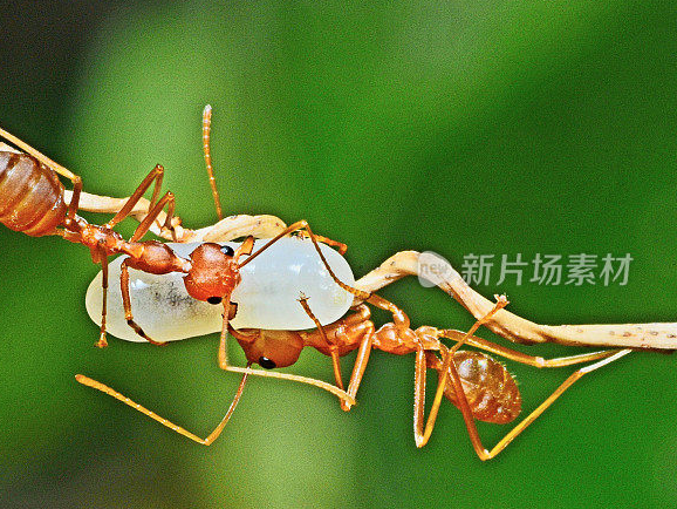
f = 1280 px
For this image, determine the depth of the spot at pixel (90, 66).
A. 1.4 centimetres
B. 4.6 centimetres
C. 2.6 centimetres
B. 4.6 centimetres
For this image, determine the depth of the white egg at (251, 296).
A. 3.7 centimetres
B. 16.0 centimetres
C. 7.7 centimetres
A. 3.7 centimetres
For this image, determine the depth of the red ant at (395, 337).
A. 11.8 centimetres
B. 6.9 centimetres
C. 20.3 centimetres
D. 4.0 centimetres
D. 4.0 centimetres
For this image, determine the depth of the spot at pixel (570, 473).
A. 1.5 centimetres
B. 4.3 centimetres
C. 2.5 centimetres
B. 4.3 centimetres
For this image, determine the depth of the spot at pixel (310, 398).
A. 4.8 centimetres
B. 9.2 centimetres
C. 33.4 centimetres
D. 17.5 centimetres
A. 4.8 centimetres
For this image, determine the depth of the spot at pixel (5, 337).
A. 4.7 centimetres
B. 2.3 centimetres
A. 4.7 centimetres
